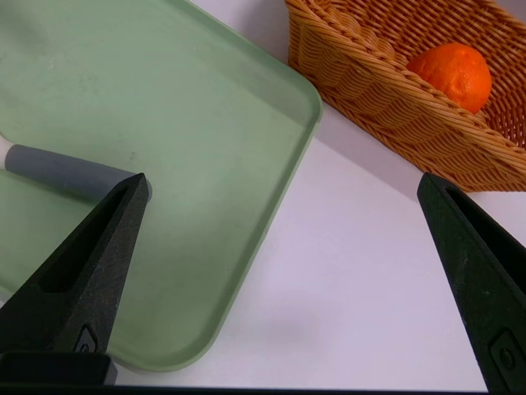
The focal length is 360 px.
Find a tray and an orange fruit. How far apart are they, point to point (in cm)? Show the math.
Tray: at (123, 84), depth ≈ 27.2 cm
Orange fruit: at (451, 67), depth ≈ 29.1 cm
Offset in the image plane ≈ 26.5 cm
Depth offset = 29.1 - 27.2 = 1.9 cm
Distance = √(offset in the image plane² + depth offset²) = √(26.5² + 1.9²) = 26.6 cm
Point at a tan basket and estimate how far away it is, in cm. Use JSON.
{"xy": [509, 148], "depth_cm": 26.1}
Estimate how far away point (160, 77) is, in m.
0.285
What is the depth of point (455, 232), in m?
0.096
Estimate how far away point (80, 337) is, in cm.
7.2
